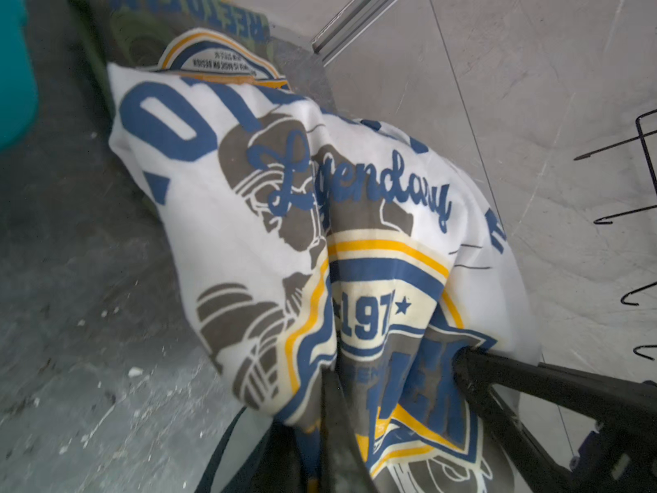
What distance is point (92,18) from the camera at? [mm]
198 millimeters
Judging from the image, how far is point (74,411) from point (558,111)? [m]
0.580 meters
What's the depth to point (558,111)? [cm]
38.1 centimeters
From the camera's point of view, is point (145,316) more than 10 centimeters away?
yes
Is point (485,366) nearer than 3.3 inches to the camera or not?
no
